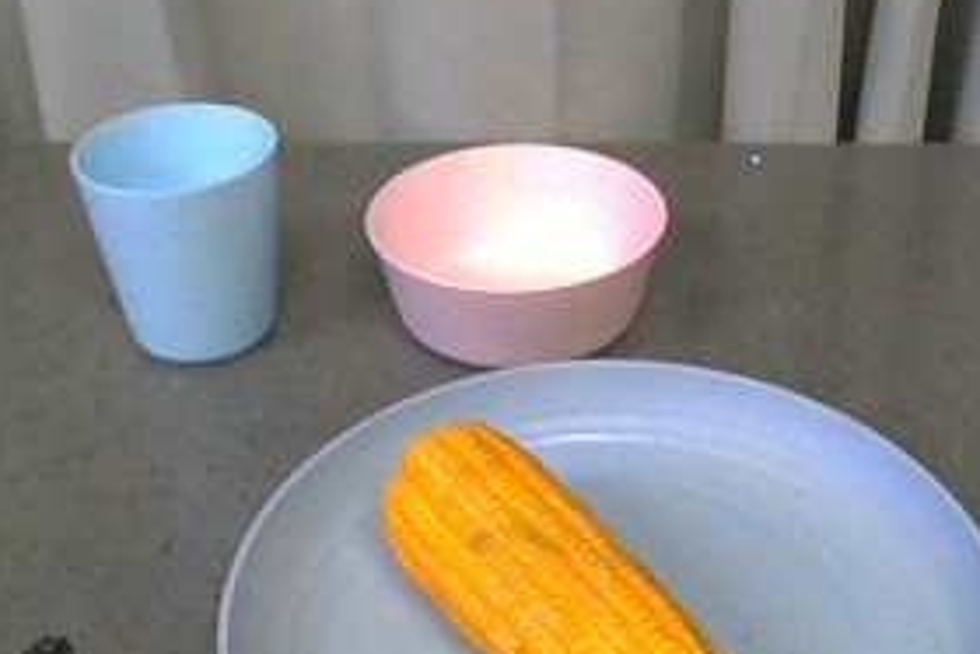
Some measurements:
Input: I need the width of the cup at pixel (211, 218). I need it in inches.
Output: 2.6 inches
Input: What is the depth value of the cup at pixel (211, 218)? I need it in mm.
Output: 506 millimetres
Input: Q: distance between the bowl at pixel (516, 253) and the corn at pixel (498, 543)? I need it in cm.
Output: 23.0 centimetres
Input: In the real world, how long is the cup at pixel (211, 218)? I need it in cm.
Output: 10.1 centimetres
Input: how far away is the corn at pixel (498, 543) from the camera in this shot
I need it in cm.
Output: 39.2 centimetres
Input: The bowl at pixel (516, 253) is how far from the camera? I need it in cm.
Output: 60.0 centimetres
